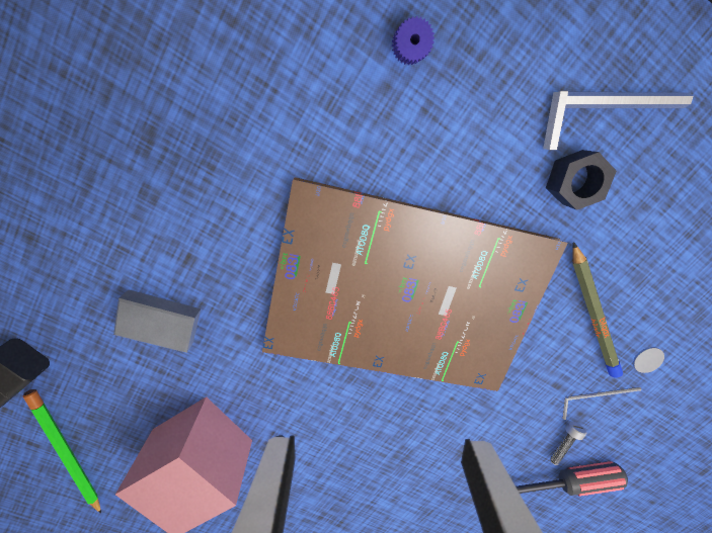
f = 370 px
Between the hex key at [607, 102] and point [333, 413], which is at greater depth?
The more distant is point [333, 413].
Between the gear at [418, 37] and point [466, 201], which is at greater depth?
The more distant is point [466, 201].
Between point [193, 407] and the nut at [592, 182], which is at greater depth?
The more distant is point [193, 407].
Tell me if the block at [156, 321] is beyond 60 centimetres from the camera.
no
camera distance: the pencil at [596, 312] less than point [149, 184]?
no
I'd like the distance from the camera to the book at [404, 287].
Roughly 26.7 centimetres.
